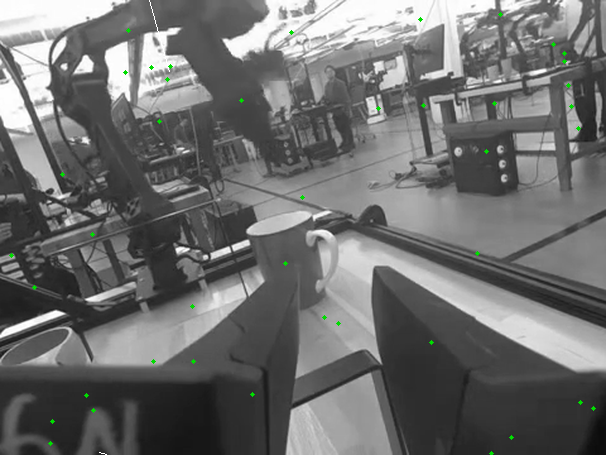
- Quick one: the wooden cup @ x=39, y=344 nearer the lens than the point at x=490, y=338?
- no
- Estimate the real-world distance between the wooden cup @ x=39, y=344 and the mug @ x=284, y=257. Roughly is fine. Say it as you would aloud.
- thirty-five centimetres
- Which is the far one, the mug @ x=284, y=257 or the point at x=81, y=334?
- the point at x=81, y=334
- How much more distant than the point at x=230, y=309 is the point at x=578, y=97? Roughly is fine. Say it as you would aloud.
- two hundred sixty-six centimetres
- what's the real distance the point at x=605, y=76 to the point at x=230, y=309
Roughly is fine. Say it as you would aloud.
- three hundred seventy-eight centimetres
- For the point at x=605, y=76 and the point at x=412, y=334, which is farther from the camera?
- the point at x=605, y=76
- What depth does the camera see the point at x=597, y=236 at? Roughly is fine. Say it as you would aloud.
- two hundred twenty-seven centimetres
